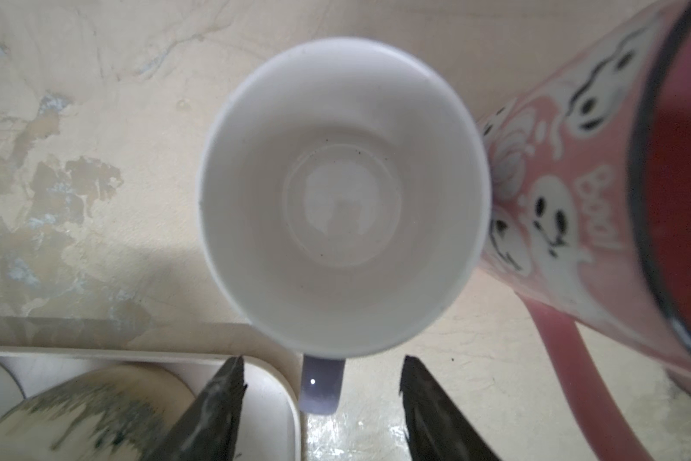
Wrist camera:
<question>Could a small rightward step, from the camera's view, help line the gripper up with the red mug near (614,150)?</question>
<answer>Yes.</answer>
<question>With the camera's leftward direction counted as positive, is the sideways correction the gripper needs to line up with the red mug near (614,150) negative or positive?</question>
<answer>Negative.</answer>
